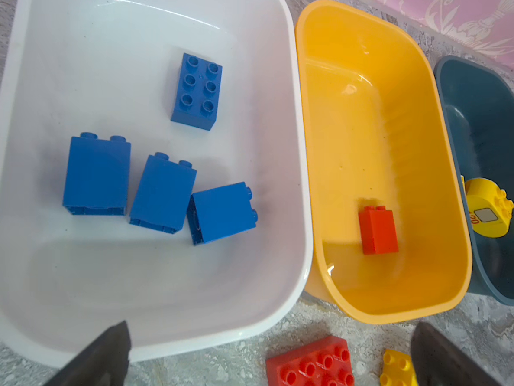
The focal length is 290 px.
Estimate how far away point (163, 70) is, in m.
0.236
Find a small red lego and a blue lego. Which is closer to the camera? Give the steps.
Small red lego: pixel (379, 237), depth ≈ 27.4 cm
Blue lego: pixel (96, 190), depth ≈ 16.8 cm
Comparison: 16.8 < 27.4
Closer: blue lego
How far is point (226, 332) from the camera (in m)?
0.150
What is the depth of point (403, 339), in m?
0.280
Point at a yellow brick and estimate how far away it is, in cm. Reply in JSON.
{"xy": [399, 384], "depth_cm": 23.9}
